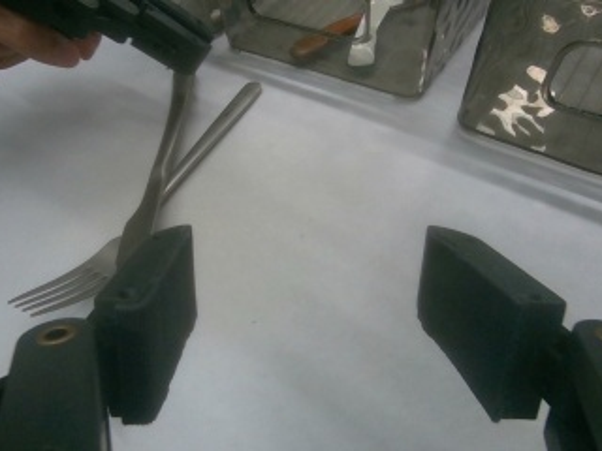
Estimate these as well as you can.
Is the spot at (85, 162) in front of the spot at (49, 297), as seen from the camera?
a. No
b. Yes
a
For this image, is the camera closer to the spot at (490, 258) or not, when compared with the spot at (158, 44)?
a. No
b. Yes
b
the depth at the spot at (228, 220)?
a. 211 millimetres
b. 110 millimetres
a
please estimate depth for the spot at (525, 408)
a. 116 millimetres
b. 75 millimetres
b
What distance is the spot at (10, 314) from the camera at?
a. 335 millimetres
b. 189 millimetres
b
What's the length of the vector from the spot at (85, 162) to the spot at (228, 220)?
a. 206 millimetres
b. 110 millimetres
b
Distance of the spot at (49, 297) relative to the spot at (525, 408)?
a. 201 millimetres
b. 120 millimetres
a
